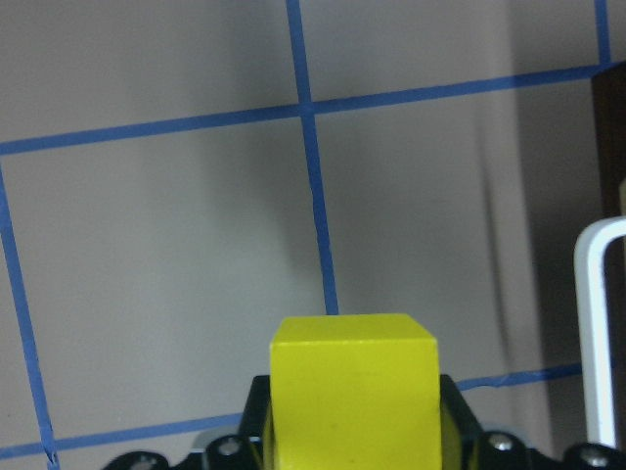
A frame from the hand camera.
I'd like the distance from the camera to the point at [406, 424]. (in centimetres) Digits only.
13.1
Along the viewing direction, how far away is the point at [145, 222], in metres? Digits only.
0.353
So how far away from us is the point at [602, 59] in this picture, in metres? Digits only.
0.362
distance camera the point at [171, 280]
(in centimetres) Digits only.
35.8
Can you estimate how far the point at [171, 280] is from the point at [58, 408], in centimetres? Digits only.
13.8
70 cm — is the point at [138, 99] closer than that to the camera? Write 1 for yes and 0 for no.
1
